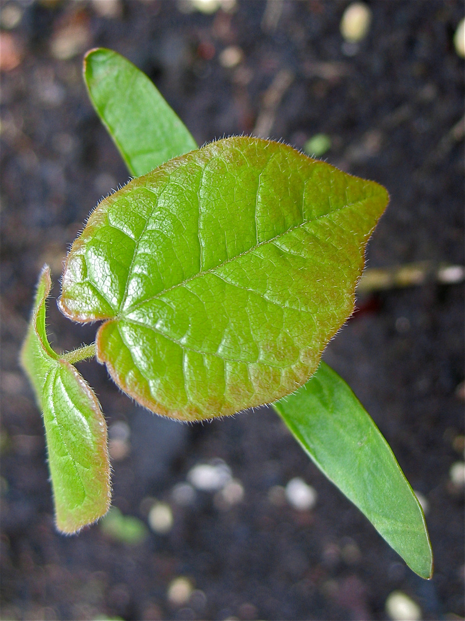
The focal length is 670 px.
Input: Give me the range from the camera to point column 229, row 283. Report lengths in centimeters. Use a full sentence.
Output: The camera sees point column 229, row 283 at a depth of 8.6 centimeters.
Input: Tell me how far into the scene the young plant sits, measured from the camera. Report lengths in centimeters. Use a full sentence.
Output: Measured from the camera, the young plant is 8.5 centimeters away.
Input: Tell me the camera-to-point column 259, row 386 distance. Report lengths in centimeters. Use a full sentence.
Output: Looking through the camera, point column 259, row 386 is about 8.4 centimeters away.
